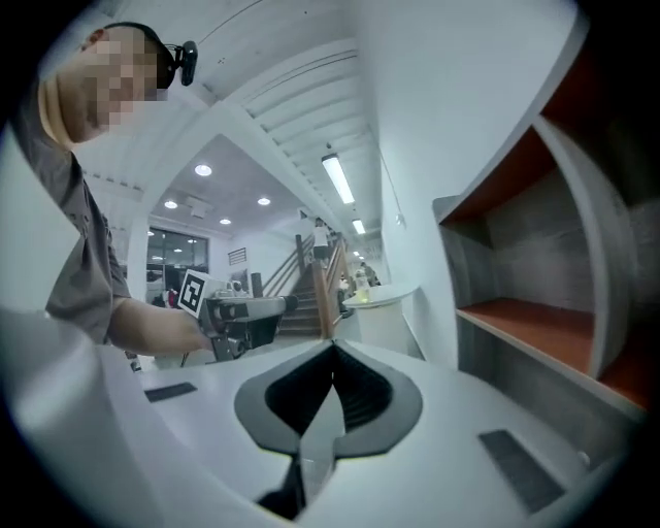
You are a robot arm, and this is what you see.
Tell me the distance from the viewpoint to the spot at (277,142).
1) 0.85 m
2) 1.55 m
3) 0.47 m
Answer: 2)
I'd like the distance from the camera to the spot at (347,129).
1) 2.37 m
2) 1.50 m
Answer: 2)
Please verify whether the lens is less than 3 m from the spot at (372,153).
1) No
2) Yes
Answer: 2)
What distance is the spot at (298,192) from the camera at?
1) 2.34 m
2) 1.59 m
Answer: 1)
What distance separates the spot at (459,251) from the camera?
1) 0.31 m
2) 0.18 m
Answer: 1)
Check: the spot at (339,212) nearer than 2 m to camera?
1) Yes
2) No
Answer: 2)
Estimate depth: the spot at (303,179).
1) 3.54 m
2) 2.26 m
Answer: 2)
